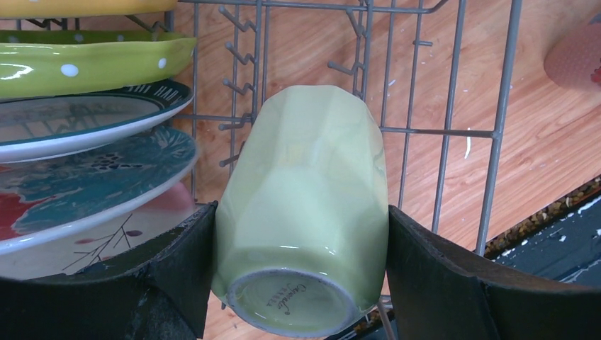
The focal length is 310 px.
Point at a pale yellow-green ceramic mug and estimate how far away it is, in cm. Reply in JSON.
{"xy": [301, 228], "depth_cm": 10.0}
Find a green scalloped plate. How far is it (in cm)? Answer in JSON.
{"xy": [57, 63], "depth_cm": 14.8}
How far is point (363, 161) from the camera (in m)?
0.127
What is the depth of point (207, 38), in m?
0.324
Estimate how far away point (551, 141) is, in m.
0.331
